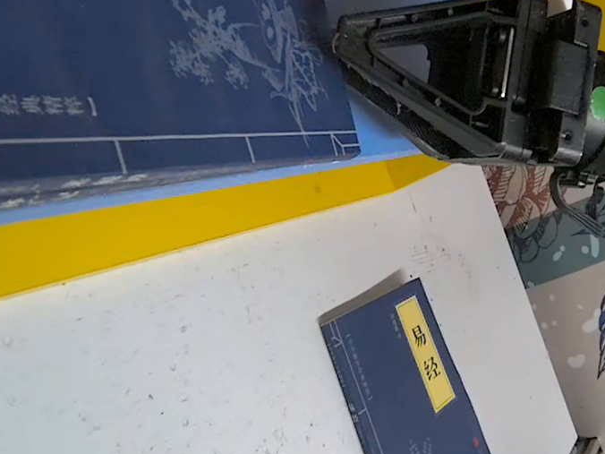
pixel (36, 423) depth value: 0.31 meters
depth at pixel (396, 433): 0.47 meters
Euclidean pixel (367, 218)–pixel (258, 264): 0.15 meters
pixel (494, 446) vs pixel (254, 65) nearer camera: pixel (254, 65)
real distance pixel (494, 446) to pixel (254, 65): 0.50 meters
